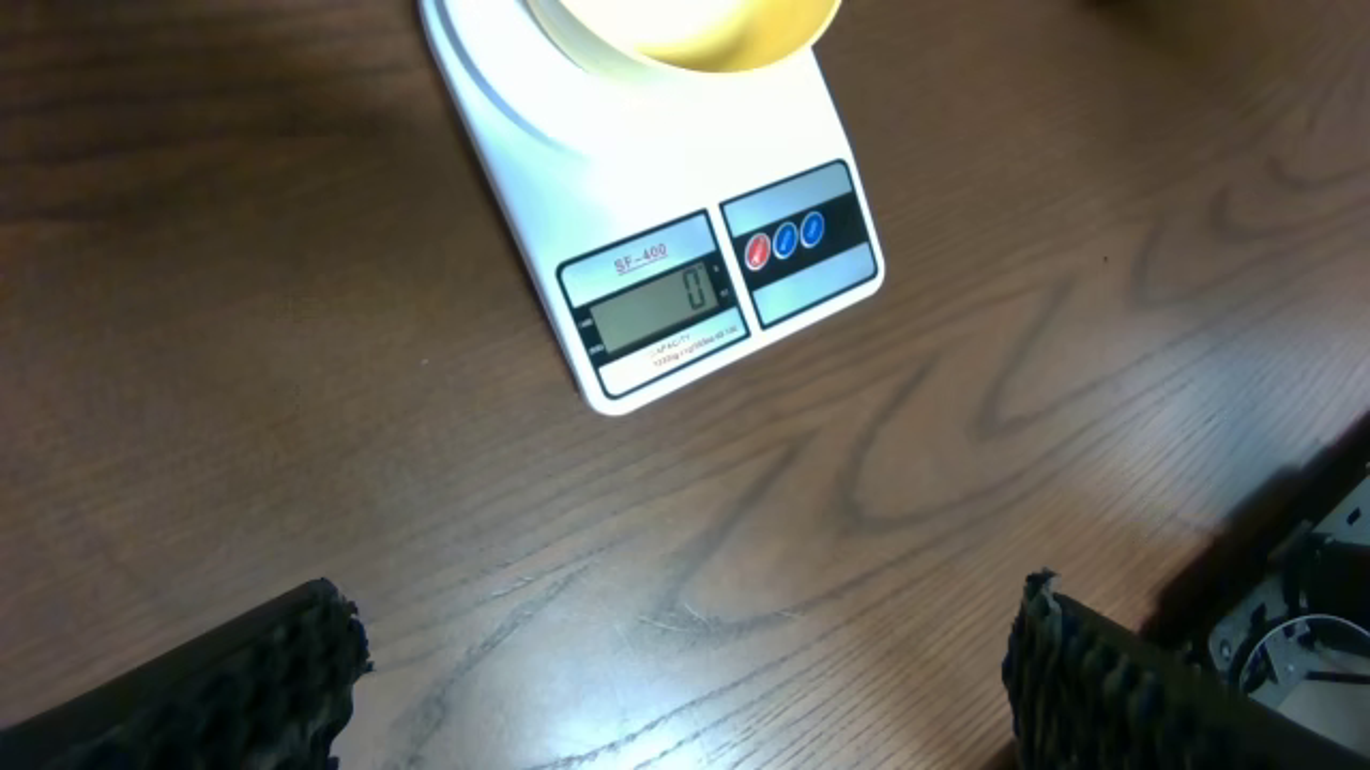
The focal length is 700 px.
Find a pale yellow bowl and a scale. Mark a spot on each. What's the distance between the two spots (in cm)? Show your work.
Pale yellow bowl: at (707, 35), depth ≈ 25.9 cm
Scale: at (677, 180), depth ≈ 27.3 cm
Offset in the image plane ≈ 5.2 cm
Depth offset = 27.3 - 25.9 = 1.4 cm
Straight-line distance = √(offset in the image plane² + depth offset²) = √(5.2² + 1.4²) = 5.4 cm
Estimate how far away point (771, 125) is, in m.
0.29
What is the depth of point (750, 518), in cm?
30.3
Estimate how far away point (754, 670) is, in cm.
30.1
